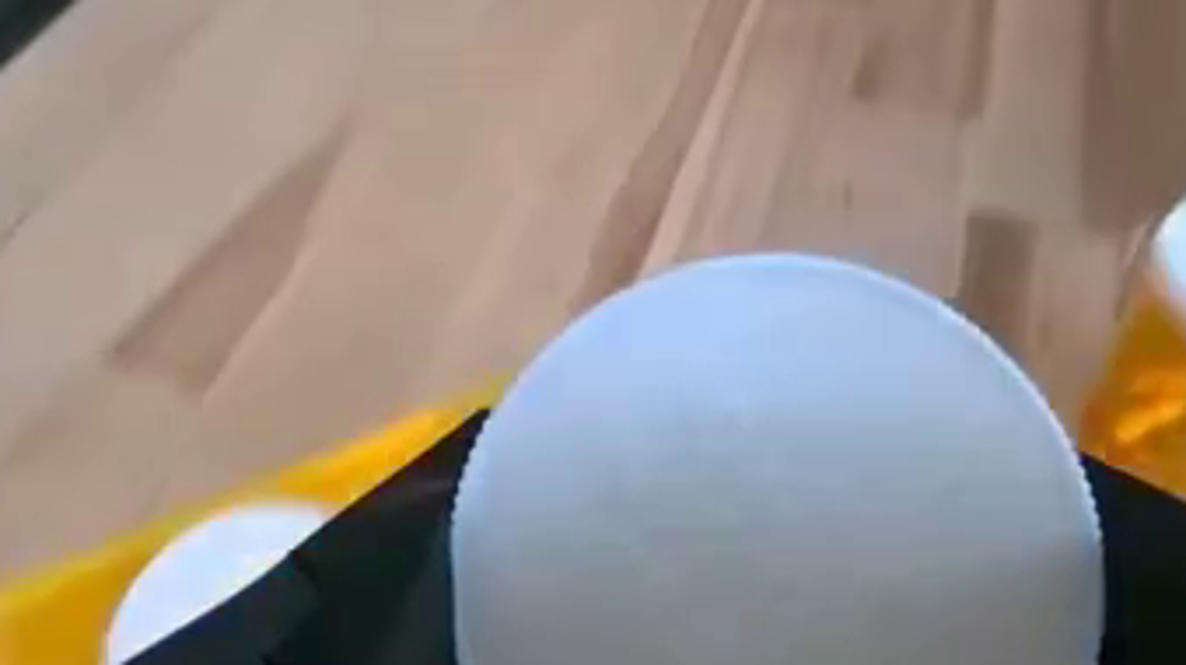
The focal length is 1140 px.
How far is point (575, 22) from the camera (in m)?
0.401
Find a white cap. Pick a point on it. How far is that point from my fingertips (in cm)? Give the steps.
Where the fingertips would meet: at (763, 453), depth ~ 10.9 cm
White cap: at (781, 558), depth ~ 7.8 cm
Ahead = object depth - fingertip depth = 7.8 - 10.9 = -3.1 cm
Right of the fingertips ~ -0.2 cm
Down from the fingertips ~ 0.2 cm
Straight-line distance = sqrt(ahead**2 + right**2 + down**2) = sqrt((-3.1)**2 + (-0.2)**2 + 0.2**2) = 3.1 cm
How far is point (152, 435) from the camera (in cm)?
28.0
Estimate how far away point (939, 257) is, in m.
0.330
